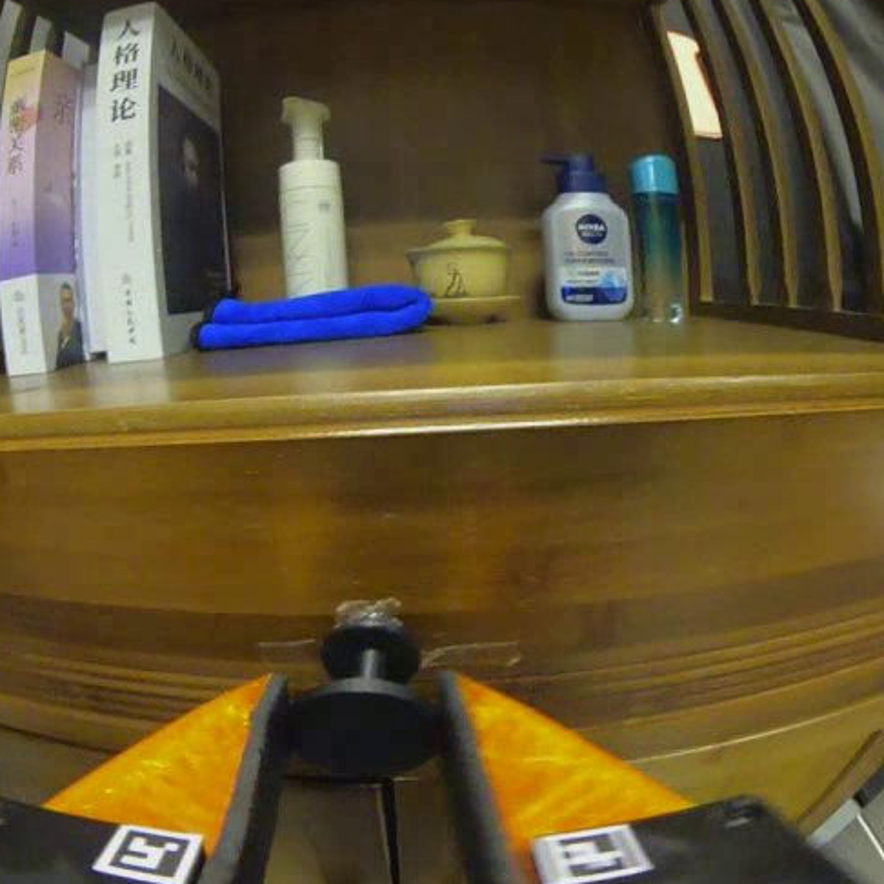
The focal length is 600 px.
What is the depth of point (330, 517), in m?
0.155
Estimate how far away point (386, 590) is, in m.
0.159
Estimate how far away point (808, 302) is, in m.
0.294
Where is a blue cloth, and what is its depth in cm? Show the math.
Position in the image: (364, 311)
Edges: (203, 325), (429, 306)
Size in the image = √((429 - 203)² + (325 - 306)²) = 227 px
True size ≈ 13.0 cm
Distance = focal length · true size / size in the image = 600 · 13.0 / 227 = 34.4 cm
